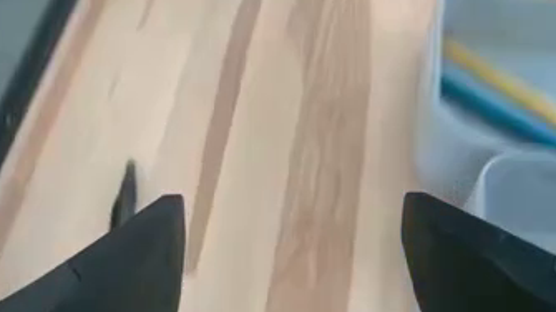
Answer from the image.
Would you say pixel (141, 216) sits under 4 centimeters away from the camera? Nope.
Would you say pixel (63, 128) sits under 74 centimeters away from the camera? Yep.
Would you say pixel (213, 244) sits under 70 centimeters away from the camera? Yep.
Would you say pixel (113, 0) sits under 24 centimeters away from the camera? Nope.
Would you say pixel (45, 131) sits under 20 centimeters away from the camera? Nope.
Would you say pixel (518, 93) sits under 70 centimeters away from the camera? Yep.
